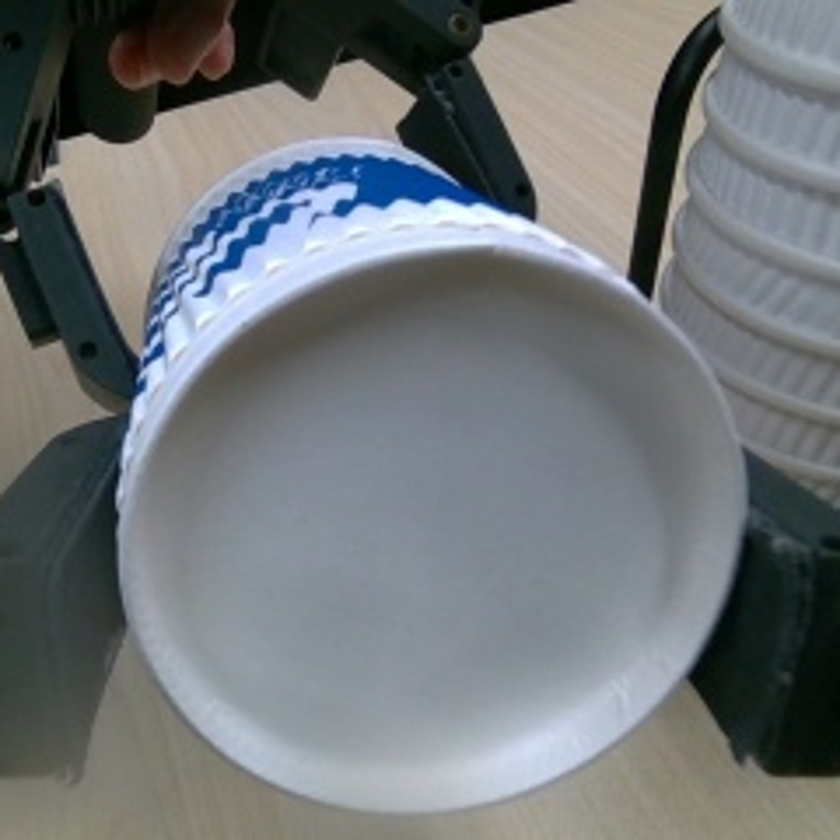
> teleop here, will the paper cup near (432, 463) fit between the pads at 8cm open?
yes
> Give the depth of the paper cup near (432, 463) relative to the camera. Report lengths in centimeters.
Roughly 7.2cm.
